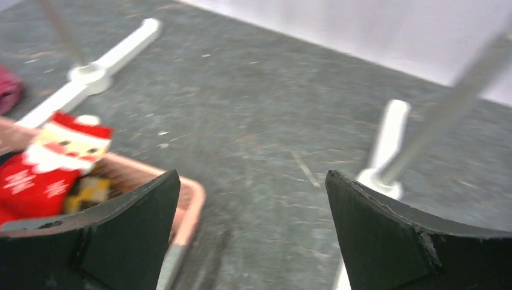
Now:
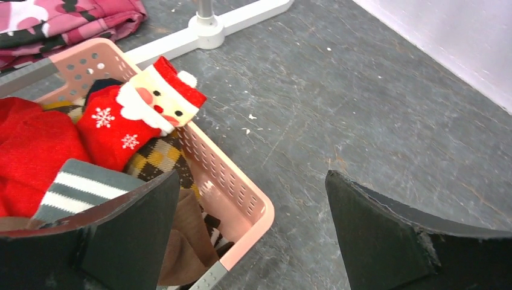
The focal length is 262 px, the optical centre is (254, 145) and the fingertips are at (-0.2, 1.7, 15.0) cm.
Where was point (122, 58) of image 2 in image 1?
[15, 129]
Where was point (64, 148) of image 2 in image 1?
out of view
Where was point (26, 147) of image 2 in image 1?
out of view
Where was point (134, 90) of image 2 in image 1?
[42, 148]
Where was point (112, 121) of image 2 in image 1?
[30, 180]
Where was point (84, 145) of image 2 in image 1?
[11, 209]
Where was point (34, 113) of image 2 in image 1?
out of view
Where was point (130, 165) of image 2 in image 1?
[66, 208]
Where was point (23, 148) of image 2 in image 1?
out of view
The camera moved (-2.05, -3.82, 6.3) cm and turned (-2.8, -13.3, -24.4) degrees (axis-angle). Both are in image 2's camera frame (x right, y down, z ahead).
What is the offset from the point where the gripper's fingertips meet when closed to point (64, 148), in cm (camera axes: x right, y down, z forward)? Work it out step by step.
Match in image 1: out of view, so can't triangulate
Estimated depth ~ 21.3 cm
Right of the camera ~ -15.6 cm
Down from the camera ~ 0.2 cm
From the fingertips = (right, down, depth) - fingertips = (-15.6, 0.2, 21.3) - (-0.2, 1.7, 15.0) = (-15.4, -1.5, 6.3) cm
Between the fingers? no
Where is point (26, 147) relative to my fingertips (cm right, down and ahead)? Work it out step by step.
Match in image 1: out of view, so can't triangulate
Estimated depth ~ 21.2 cm
Right of the camera ~ -18.7 cm
Down from the camera ~ 0.1 cm
From the fingertips = (right, down, depth) - fingertips = (-18.7, 0.1, 21.2) - (-0.2, 1.7, 15.0) = (-18.5, -1.6, 6.2) cm
Between the fingers? no
